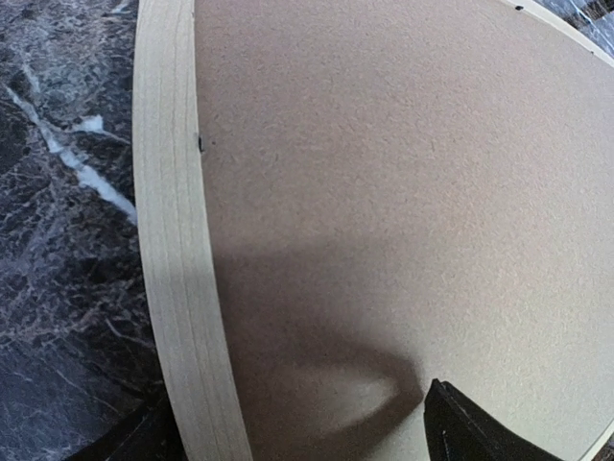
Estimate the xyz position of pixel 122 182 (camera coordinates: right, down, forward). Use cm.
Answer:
(-5.8, -1.6, 9.7)

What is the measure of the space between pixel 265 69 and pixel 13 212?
0.10 meters

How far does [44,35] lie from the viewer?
0.09m

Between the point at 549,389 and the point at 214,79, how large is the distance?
0.20 m

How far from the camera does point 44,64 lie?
0.293 feet

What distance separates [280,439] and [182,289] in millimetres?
57

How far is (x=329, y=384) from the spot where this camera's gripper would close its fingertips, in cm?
1.0

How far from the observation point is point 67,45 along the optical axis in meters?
0.09

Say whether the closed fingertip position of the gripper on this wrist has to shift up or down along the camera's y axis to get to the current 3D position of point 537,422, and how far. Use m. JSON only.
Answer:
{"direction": "down", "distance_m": 0.037}

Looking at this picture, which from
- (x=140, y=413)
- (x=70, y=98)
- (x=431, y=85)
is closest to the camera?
(x=140, y=413)

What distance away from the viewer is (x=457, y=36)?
136 mm

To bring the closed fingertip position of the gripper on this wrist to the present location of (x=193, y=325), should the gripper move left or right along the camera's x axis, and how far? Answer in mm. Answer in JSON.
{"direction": "left", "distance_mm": 33}

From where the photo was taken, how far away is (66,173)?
9.1 centimetres

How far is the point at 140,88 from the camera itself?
0.313ft

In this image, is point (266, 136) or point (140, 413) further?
point (266, 136)

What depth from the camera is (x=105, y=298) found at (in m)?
0.09

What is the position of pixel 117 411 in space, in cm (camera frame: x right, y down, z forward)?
(-6.2, 6.1, 8.9)

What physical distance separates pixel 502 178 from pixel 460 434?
4.16 inches

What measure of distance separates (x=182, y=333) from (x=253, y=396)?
2.9 centimetres

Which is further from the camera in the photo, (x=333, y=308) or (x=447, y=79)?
(x=447, y=79)

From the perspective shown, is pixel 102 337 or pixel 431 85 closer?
pixel 102 337

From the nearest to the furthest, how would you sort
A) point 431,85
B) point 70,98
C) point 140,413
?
point 140,413 < point 70,98 < point 431,85

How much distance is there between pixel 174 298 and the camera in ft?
0.29

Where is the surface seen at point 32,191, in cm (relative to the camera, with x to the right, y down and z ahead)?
(-9.1, -1.4, 8.7)

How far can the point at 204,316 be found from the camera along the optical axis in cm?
9.2

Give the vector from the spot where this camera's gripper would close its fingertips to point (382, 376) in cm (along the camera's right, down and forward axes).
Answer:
(2.5, -0.6, 0.8)

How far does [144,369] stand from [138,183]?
0.196 ft
